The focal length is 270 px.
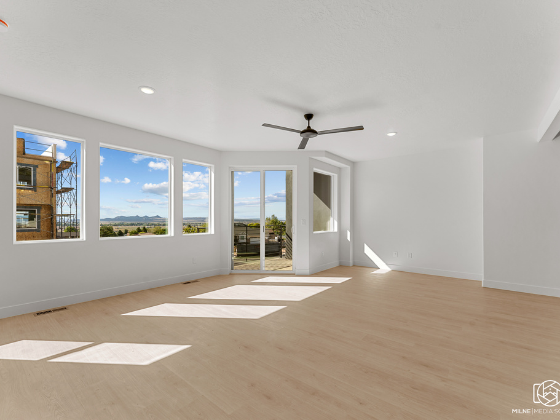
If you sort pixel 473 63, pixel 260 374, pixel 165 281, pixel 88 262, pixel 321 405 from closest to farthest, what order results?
pixel 321 405, pixel 260 374, pixel 473 63, pixel 88 262, pixel 165 281

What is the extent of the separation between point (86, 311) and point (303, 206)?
4.24 metres

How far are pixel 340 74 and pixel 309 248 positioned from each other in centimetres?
401

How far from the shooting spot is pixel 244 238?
6.26 m

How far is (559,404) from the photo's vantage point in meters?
1.90

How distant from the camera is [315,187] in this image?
22.0ft

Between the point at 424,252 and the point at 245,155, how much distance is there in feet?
15.3

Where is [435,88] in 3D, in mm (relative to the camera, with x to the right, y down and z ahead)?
(1822, -1417, 3201)

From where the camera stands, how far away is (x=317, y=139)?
209 inches

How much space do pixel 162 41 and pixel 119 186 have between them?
3172 mm

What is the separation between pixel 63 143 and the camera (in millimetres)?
4113

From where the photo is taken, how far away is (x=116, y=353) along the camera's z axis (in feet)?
8.43

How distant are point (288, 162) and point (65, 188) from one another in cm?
406

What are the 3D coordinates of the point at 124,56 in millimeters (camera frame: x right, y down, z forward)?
(-1472, -1448, 2597)

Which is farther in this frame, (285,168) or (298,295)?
(285,168)

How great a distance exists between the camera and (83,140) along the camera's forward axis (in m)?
4.21

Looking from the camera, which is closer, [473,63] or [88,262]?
[473,63]

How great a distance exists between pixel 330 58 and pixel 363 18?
0.54 meters

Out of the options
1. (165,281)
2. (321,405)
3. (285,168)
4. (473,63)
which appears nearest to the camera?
(321,405)

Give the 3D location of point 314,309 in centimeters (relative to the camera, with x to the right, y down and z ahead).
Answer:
(48, 139, 382)

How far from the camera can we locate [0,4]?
197 cm

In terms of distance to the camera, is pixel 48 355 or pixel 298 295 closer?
pixel 48 355

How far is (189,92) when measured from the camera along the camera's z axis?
3.33 metres
